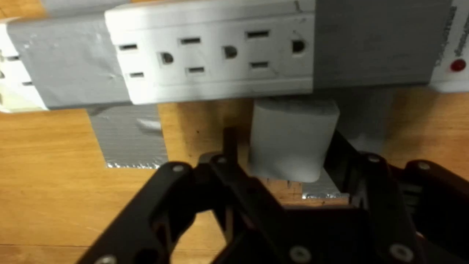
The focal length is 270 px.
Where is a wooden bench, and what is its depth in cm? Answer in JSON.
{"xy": [54, 205], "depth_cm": 22.5}
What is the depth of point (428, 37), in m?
0.103
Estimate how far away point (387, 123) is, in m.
0.154
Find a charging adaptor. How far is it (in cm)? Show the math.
Pixel: (295, 143)
Edge pixels: (250, 134), (330, 143)
Size in the image = √((330 - 250)² + (143 - 134)²) = 81 px
True size ≈ 4.0 cm
Depth = focal length × true size / size in the image = 270 × 4.0 / 81 = 13.3 cm
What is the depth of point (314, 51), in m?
0.111
